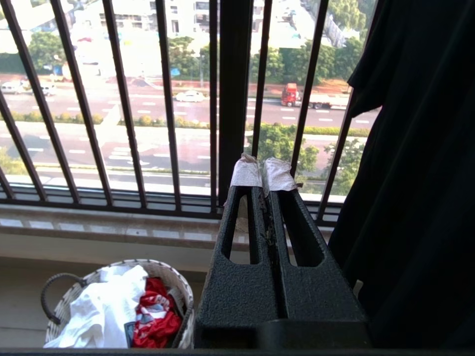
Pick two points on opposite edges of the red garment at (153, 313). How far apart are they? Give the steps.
Physical size ≈ 8.3 cm
Edges: (136, 311), (179, 316)
Size in the image = √((179 - 136)² + (316 - 311)²) = 43 px
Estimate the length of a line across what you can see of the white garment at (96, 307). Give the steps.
Physical size ≈ 10.8 cm
Edges: (73, 301), (135, 319)
Size in the image = √((135 - 73)² + (319 - 301)²) = 65 px
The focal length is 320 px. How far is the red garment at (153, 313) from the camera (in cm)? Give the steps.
Depth = focal length × physical size / size in the image = 320 × 8.3 / 43 = 61.8 cm
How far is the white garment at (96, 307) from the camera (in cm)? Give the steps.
Depth = focal length × physical size / size in the image = 320 × 10.8 / 65 = 53.2 cm
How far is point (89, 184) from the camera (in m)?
1.24
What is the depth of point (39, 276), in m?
1.34
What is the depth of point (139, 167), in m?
1.11
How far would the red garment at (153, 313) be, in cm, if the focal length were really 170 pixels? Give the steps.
Depth = focal length × physical size / size in the image = 170 × 8.3 / 43 = 32.8 cm
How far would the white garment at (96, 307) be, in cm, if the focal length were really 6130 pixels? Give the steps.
Depth = focal length × physical size / size in the image = 6130 × 10.8 / 65 = 1018.5 cm
